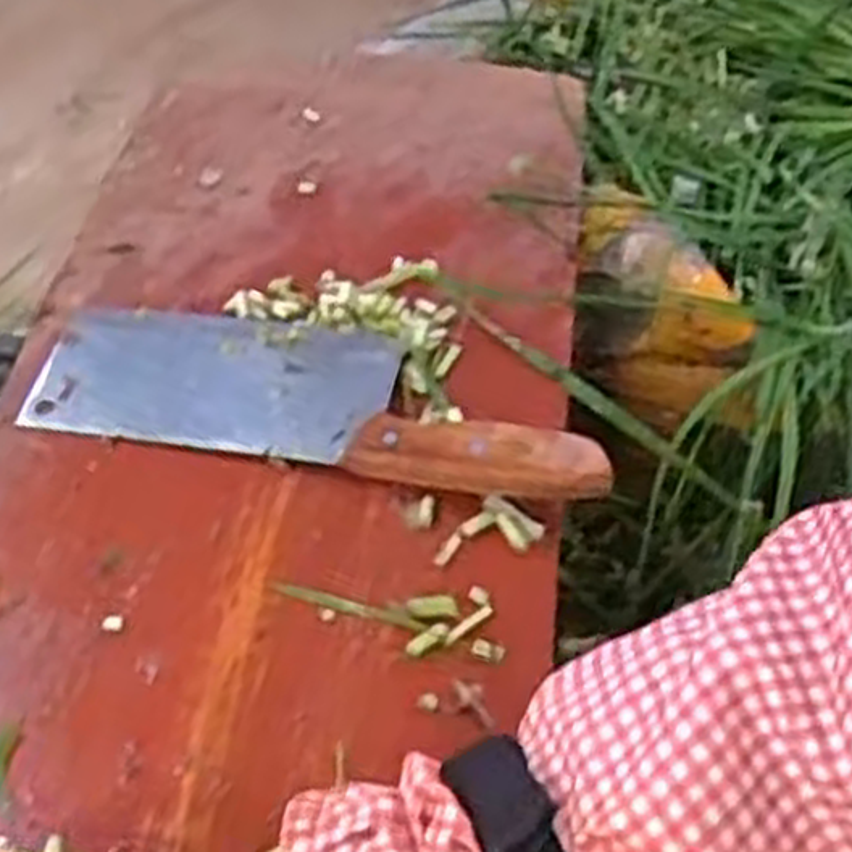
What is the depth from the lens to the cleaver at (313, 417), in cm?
59.9
